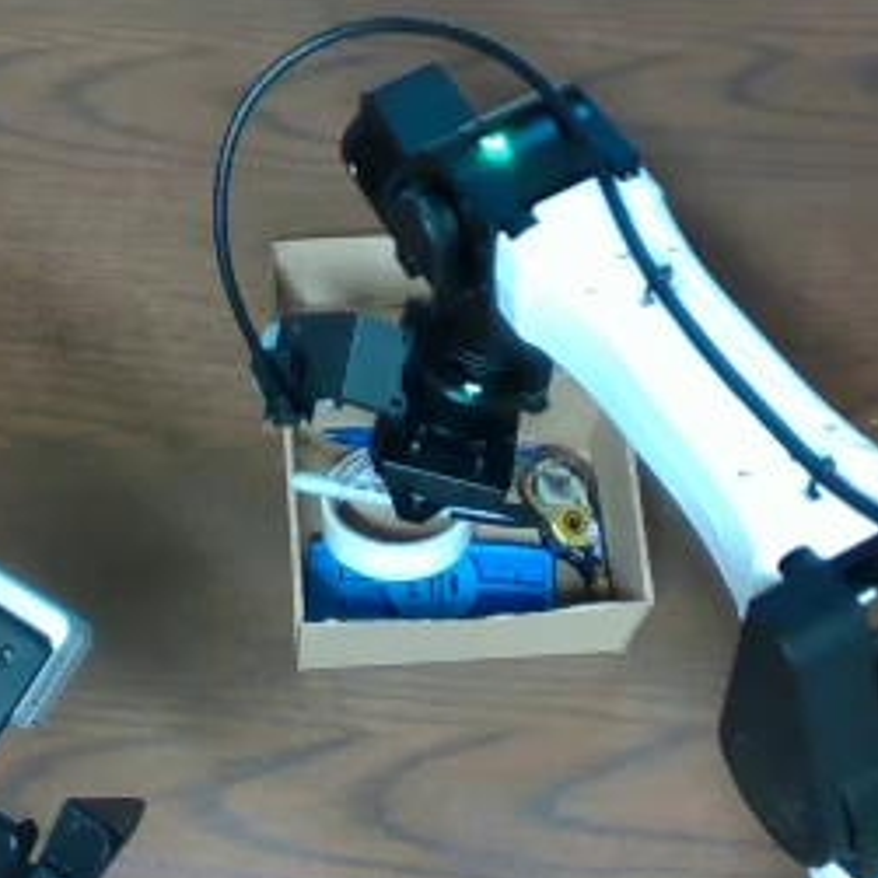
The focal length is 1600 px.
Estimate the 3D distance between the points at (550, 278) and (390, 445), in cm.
18.4
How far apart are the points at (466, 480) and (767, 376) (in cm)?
22.2
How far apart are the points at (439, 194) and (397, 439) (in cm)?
16.2
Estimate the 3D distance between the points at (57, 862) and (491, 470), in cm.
31.0
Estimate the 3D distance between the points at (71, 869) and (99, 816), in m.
0.02
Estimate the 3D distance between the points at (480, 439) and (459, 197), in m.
0.17
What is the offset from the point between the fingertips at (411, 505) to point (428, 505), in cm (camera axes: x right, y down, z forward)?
0.8, 0.0, -1.7
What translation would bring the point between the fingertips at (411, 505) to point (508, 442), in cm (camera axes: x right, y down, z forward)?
4.3, -2.8, -9.0
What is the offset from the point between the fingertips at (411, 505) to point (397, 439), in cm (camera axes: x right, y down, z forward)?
-1.1, -2.9, -10.2
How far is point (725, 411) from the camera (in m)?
0.54
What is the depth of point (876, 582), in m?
0.54
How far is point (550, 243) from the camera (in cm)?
58.2
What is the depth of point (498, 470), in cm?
75.5
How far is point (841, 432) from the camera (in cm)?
53.2
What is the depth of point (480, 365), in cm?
70.4
